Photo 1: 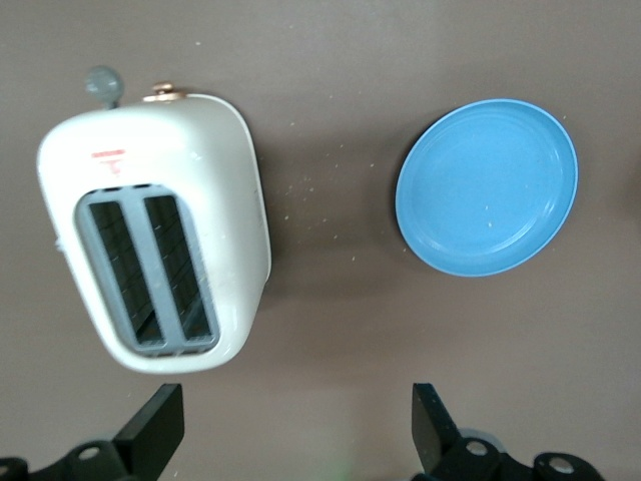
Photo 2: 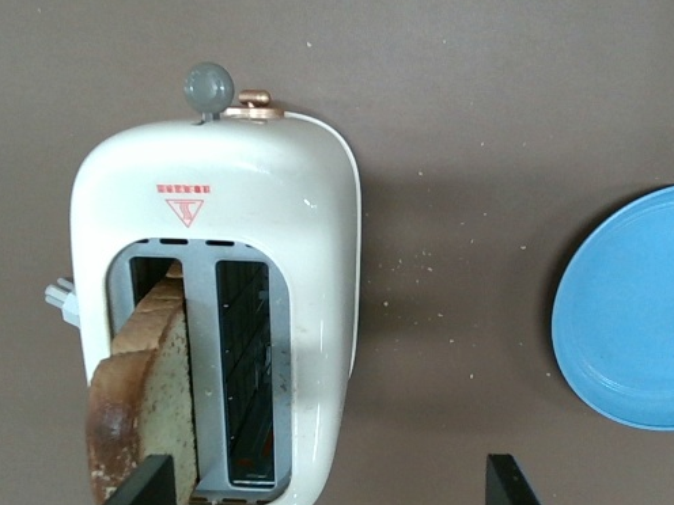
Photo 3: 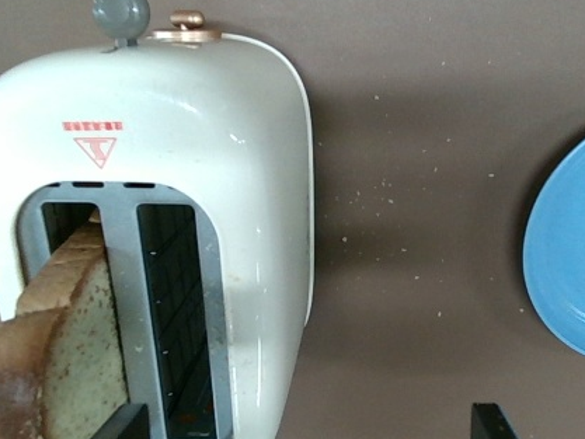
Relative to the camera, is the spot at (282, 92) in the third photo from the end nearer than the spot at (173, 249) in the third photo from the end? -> no
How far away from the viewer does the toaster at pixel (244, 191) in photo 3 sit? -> About 228mm.
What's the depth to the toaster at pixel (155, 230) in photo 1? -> The camera is 300mm from the toaster at pixel (155, 230) in photo 1.
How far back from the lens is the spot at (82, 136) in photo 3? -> Approximately 224mm.
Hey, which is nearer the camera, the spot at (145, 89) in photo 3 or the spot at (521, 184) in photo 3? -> The spot at (145, 89) in photo 3 sits closer.
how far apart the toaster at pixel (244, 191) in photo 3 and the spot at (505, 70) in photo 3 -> roughly 216mm
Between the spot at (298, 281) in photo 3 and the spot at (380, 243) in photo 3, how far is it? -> About 100mm.
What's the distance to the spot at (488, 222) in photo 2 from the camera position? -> 392mm from the camera.
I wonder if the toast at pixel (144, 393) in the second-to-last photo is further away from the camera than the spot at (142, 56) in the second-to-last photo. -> no
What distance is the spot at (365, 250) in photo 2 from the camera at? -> I'd say 407mm.
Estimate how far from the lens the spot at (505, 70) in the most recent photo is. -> Roughly 344mm from the viewpoint.
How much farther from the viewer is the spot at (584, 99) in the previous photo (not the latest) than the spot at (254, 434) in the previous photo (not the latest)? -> Close to 55mm.
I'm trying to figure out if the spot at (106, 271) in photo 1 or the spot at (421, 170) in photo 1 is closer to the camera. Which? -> The spot at (106, 271) in photo 1 is closer to the camera.
